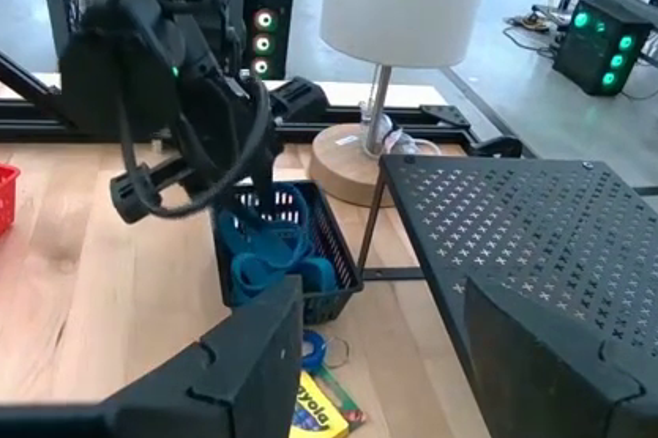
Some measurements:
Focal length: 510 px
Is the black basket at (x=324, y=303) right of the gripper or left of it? left
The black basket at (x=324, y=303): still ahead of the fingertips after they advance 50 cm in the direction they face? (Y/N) N
